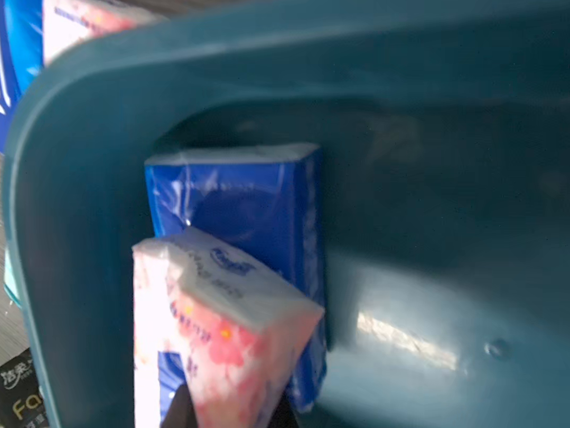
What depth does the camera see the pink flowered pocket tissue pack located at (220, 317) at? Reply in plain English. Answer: I'd say 75 millimetres.
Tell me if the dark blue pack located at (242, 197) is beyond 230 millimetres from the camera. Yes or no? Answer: no
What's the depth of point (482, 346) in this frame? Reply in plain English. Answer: Somewhere near 115 millimetres.
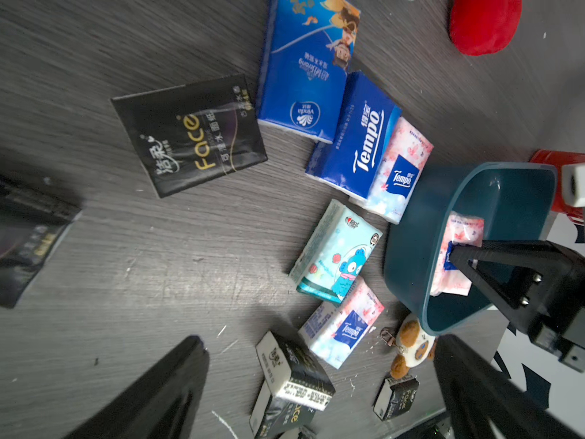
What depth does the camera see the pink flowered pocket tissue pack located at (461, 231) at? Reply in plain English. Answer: I'd say 208 millimetres.
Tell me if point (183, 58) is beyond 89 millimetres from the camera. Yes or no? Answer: yes
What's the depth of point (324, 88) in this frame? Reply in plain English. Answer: Somewhere near 144 millimetres.
